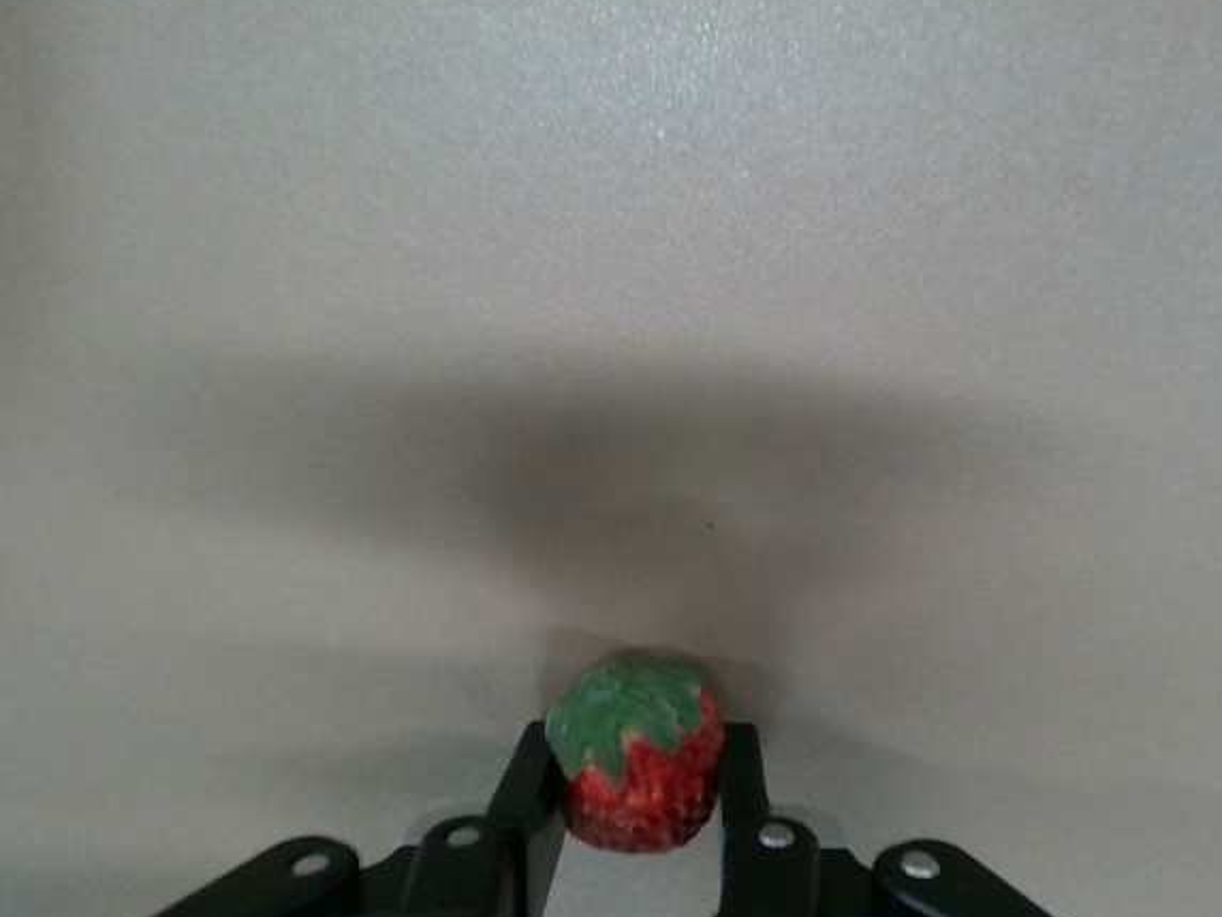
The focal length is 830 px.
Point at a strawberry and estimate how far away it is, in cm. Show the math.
Pixel: (635, 751)
Edge pixels: (634, 653), (634, 851)
Apparent span = 851 - 653 = 198 px
Actual span ≈ 3.3 cm
Depth = focal length · actual span / apparent span = 830 · 3.3 / 198 = 13.8 cm
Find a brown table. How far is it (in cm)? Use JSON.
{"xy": [684, 259], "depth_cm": 13.7}
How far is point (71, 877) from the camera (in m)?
0.163
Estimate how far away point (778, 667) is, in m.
0.155
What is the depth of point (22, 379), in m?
0.139
